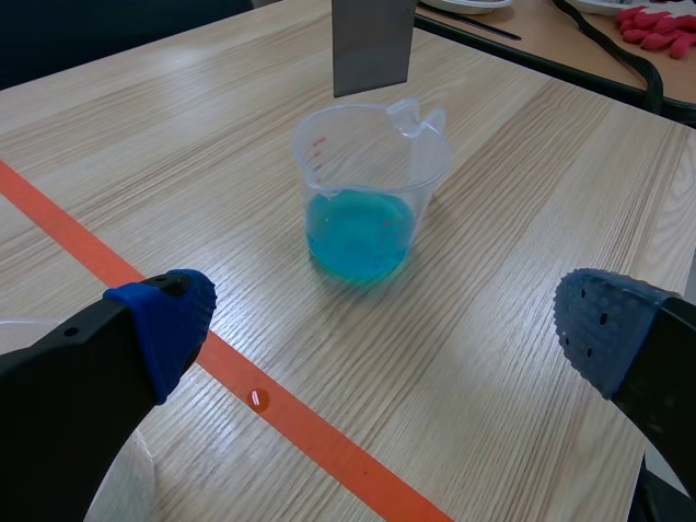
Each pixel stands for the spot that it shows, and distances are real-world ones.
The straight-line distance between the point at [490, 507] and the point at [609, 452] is 7.8 centimetres.
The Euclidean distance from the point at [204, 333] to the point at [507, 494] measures 18.5 centimetres.
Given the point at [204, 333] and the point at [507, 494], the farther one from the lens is the point at [507, 494].
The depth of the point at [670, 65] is 60.3 centimetres.
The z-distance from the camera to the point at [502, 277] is 31.0 centimetres.
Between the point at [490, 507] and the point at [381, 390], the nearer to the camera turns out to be the point at [490, 507].
